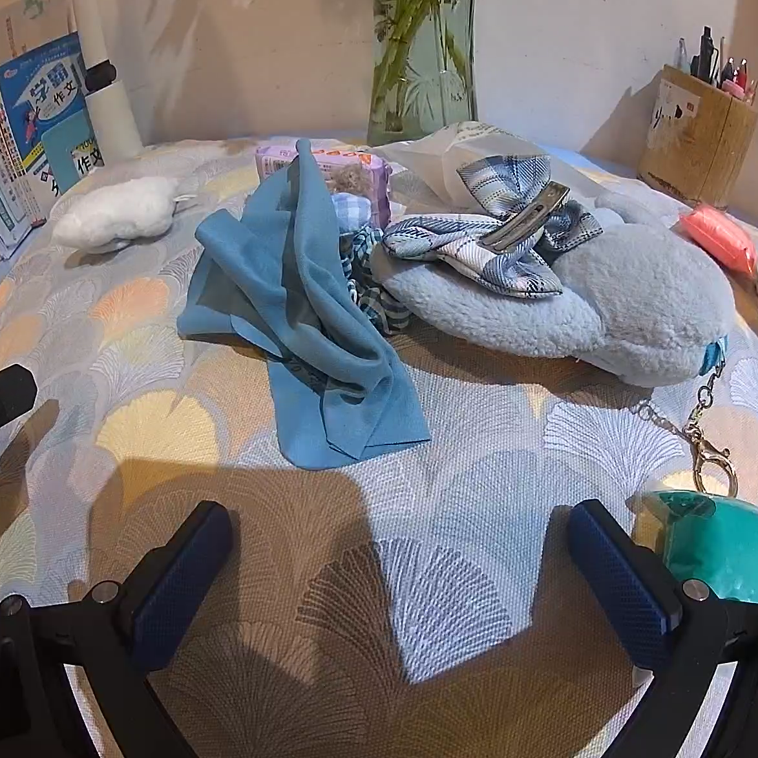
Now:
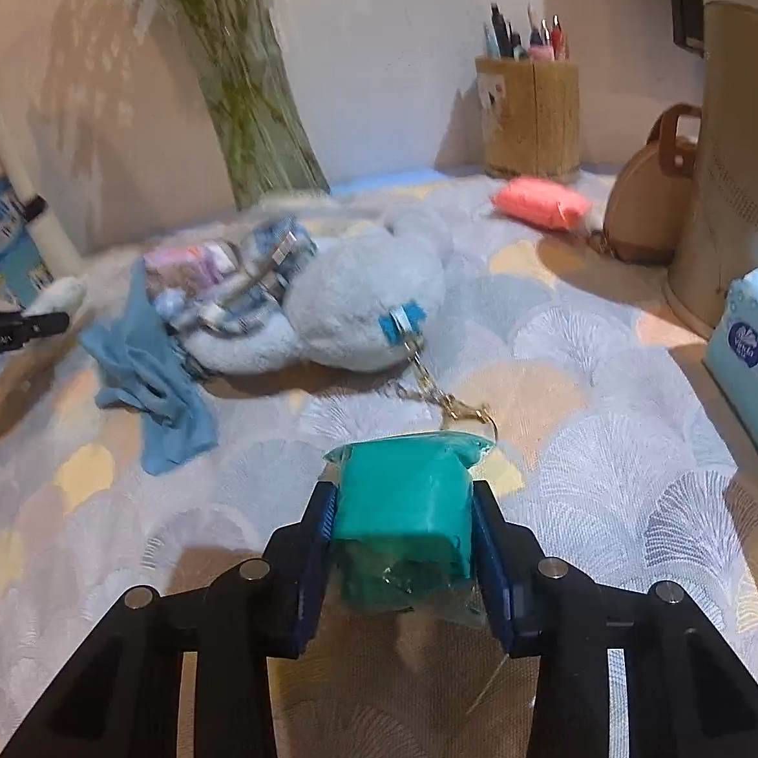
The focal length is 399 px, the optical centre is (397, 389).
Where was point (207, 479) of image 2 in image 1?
[421, 494]
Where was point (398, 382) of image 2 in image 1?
[650, 406]
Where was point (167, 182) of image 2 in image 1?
[275, 81]
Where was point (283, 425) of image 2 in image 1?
[528, 432]
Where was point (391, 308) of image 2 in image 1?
[720, 337]
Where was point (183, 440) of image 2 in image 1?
[371, 424]
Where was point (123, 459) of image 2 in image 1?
[235, 427]
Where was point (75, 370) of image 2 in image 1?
[131, 274]
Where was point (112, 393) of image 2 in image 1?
[222, 320]
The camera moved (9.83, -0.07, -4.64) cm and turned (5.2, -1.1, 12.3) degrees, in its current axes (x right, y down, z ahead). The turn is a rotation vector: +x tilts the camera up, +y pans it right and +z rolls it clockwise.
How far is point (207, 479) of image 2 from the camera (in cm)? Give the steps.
In image 1: (421, 494)
Lens distortion: too large to triangulate
Estimated depth ≈ 15.6 cm
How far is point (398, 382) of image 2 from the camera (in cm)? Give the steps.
In image 1: (650, 406)
Lens distortion: too large to triangulate
Estimated depth ≈ 17.3 cm
